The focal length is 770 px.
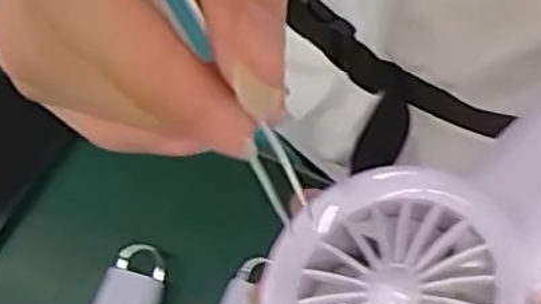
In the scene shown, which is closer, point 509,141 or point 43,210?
point 509,141

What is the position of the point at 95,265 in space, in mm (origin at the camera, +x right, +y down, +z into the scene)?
(-146, 98, 692)

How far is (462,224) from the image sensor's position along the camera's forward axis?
0.18 metres

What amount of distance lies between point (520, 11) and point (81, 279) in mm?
499

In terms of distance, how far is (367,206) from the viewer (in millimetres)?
192

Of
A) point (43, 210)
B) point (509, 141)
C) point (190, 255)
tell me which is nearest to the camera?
point (509, 141)

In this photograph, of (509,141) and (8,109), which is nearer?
(509,141)

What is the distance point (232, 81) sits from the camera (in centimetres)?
14.3

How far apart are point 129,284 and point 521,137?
44.0 centimetres

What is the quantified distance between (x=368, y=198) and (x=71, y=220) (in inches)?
20.47

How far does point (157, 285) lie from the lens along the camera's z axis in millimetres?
590

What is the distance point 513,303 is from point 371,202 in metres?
0.04

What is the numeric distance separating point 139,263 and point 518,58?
382mm

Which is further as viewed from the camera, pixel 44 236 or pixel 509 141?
pixel 44 236

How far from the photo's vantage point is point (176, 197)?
2.406 feet

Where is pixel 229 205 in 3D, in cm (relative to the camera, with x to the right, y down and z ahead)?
(-3.7, 5.2, 75.9)

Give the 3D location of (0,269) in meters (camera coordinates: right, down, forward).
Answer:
(-0.203, 0.092, 0.638)

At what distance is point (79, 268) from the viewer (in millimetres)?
684

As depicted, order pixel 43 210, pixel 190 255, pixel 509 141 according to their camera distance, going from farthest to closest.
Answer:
pixel 190 255
pixel 43 210
pixel 509 141

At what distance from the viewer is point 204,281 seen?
746 mm

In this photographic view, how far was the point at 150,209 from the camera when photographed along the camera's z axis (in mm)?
720

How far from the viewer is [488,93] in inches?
13.04

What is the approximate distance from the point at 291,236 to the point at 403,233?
0.03m
